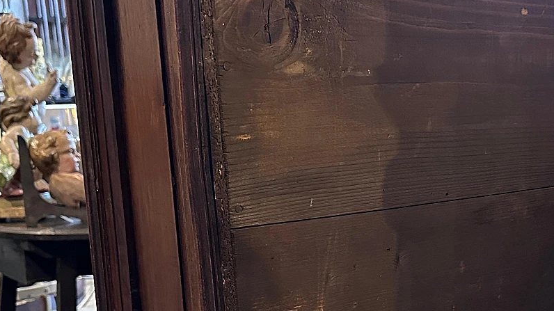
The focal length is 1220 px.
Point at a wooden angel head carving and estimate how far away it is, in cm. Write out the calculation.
Pixel: (59, 166)
Opposite edges: (44, 133), (76, 206)
Span in pixels = √((76 - 44)² + (206 - 133)²) = 80 px
Physical span ≈ 19.1 cm
Distance = focal length · physical span / span in pixels = 1220 · 19.1 / 80 = 291.3 cm
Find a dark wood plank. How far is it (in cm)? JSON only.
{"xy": [155, 250], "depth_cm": 198.5}
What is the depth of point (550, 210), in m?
2.189
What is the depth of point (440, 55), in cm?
198.2
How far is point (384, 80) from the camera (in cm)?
192.2
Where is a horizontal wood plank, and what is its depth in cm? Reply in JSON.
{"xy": [431, 67], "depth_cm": 197.2}
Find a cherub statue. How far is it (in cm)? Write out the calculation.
Pixel: (9, 142)
Opposite edges: (5, 196), (21, 96)
Span in pixels = √((21 - 5)² + (196 - 96)²) = 101 px
Physical span ≈ 26.1 cm
Distance = focal length · physical span / span in pixels = 1220 · 26.1 / 101 = 315.3 cm
